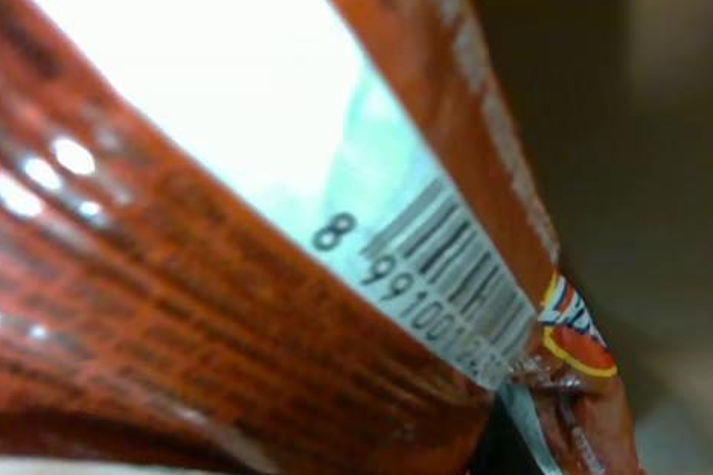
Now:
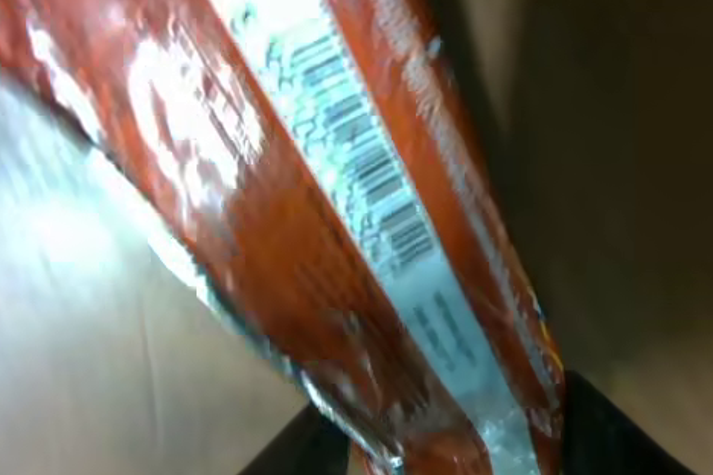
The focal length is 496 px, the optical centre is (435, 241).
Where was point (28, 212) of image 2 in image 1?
out of view
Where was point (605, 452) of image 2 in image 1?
on the gripper
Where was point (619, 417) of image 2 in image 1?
on the gripper
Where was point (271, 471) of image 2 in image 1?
on the gripper
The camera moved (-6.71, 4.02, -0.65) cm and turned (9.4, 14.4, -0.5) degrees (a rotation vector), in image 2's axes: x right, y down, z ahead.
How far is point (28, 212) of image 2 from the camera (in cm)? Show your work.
Same point in image 1: out of view, so can't triangulate
Depth by eye ≈ 7.5 cm
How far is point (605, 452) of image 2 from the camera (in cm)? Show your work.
Same point in image 1: it moves with the camera, so can't triangulate
Depth by eye ≈ 6.5 cm
